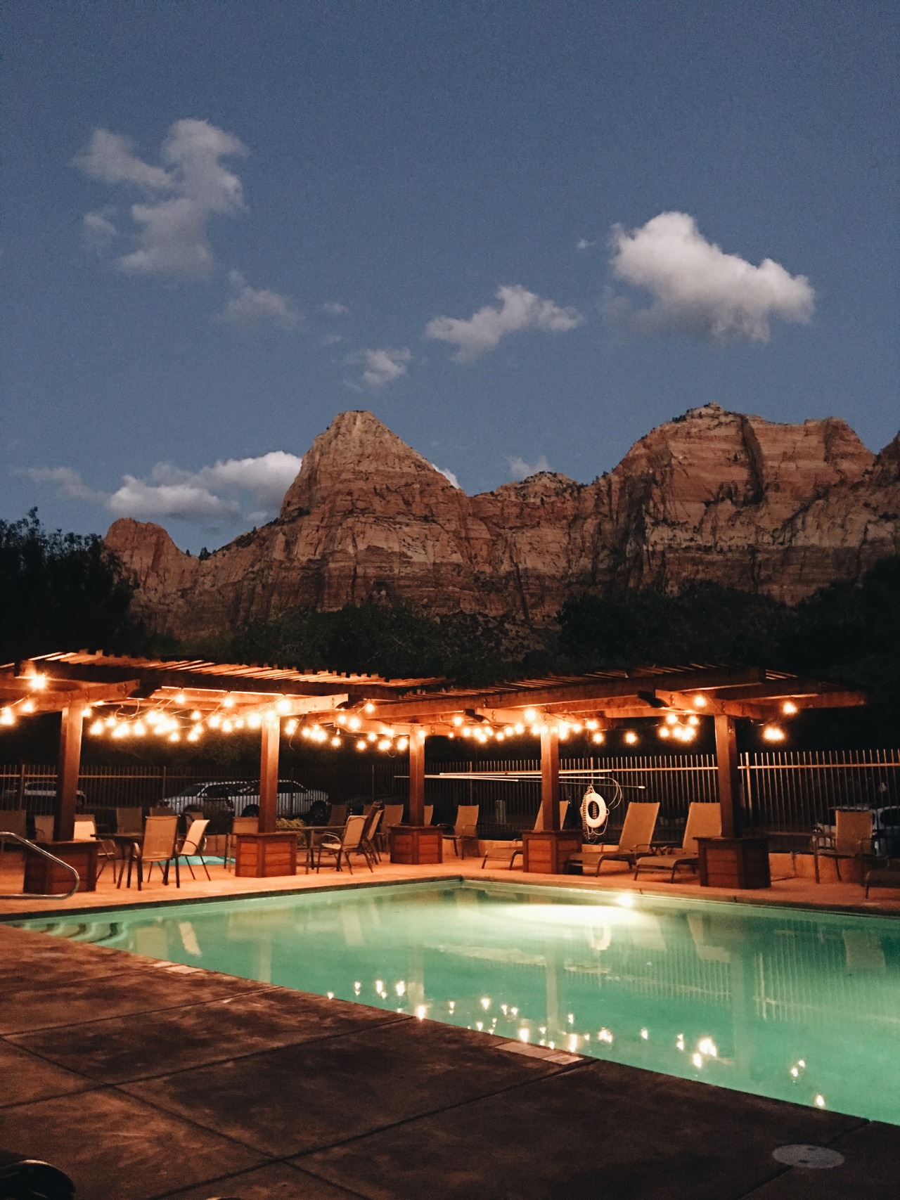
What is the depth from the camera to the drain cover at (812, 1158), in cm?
294.3
